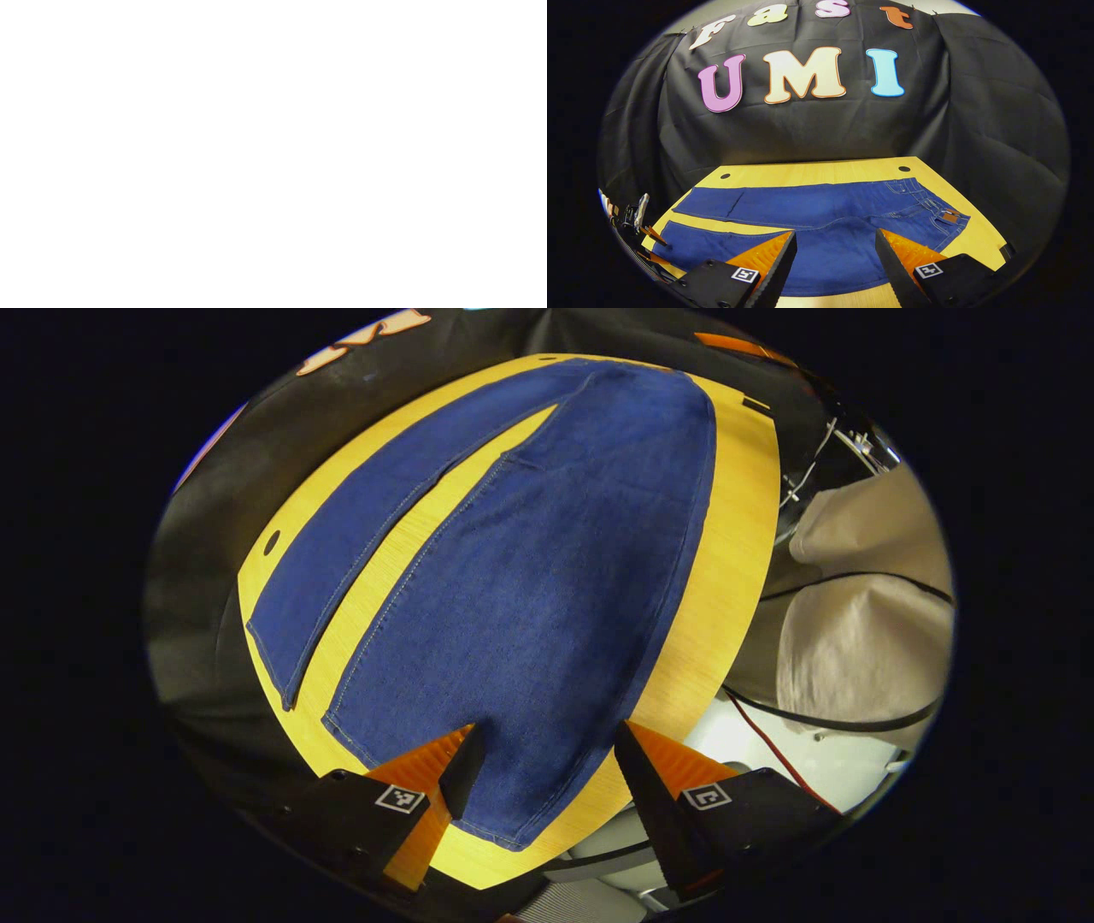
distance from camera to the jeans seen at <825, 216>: 36.2 centimeters
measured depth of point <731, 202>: 43.4 centimeters
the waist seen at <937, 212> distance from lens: 30.3 centimeters
